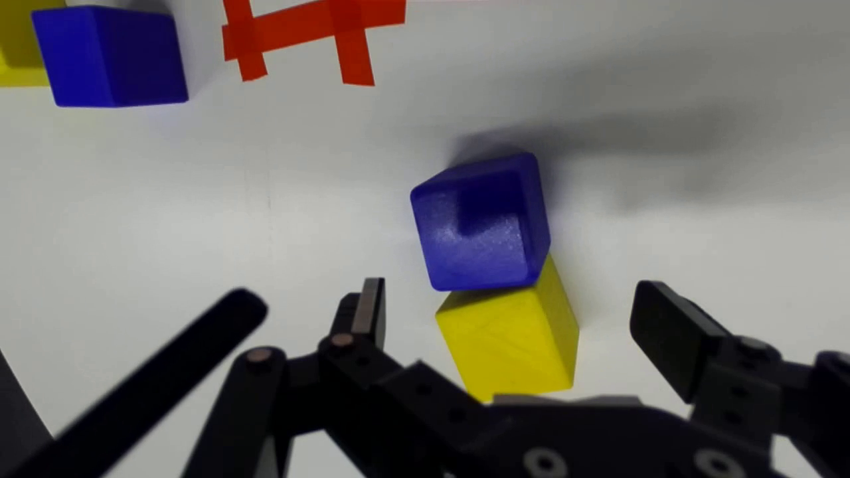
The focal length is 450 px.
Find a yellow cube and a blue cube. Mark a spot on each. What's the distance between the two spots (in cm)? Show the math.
Yellow cube: at (509, 346), depth: about 20.1 cm
Blue cube: at (475, 232), depth: about 18.7 cm
Difference across the image: about 5.3 cm
Depth difference = 20.1 - 18.7 = 1.4 cm
Total distance = sqrt(difference across the image^2 + depth difference^2) = sqrt(5.3^2 + 1.4^2) = 5.5 cm
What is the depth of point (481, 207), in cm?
18.3
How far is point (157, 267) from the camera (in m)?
0.353
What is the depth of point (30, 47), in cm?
27.9
